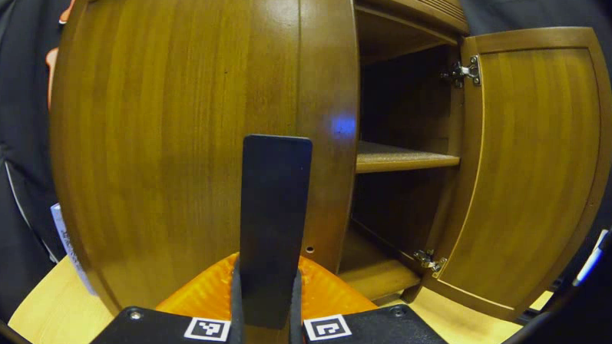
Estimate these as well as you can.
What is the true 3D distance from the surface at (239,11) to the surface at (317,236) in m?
0.17
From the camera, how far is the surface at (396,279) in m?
0.44
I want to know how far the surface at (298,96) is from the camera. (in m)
0.14
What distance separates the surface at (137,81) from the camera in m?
0.13
